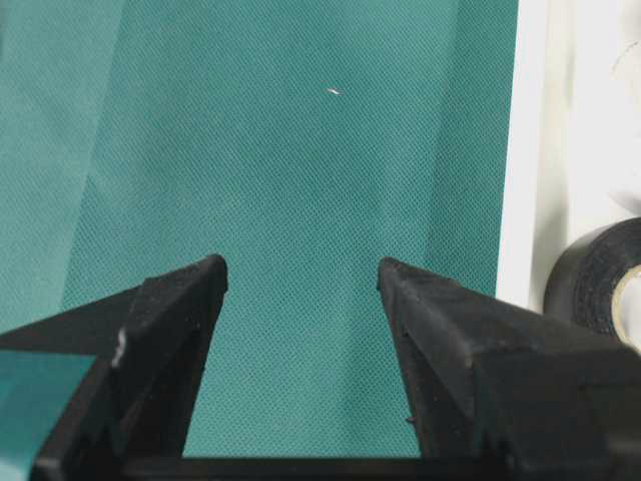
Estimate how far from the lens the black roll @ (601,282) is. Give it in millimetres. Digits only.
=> 230
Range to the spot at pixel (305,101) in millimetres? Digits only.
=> 253
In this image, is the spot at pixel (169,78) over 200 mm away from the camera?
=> yes
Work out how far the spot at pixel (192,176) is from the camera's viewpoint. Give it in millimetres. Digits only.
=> 242
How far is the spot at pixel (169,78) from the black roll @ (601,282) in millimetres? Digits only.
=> 175
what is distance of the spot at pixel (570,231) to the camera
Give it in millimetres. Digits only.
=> 254
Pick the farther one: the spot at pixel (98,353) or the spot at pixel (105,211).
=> spot at pixel (105,211)
